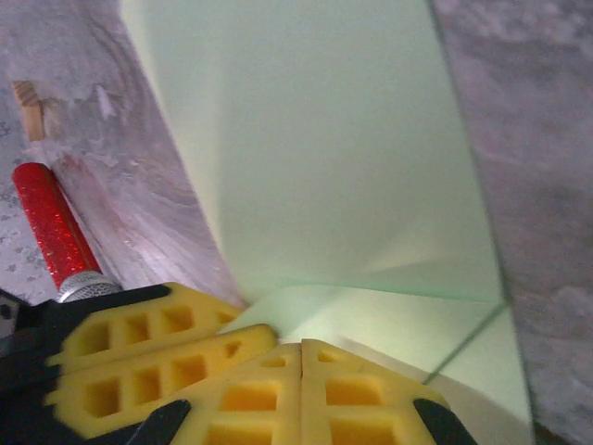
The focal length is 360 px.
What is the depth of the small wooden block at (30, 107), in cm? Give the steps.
Actual size ≈ 6.1 cm
Opposite edges: (23, 80), (39, 139)
Size in pixels = √((39 - 23)² + (139 - 80)²) = 61 px
Distance = focal length × actual size / size in pixels = 360 × 6.1 / 61 = 36.0 cm
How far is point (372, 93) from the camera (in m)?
0.068
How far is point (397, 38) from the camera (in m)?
0.061
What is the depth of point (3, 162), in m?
0.598
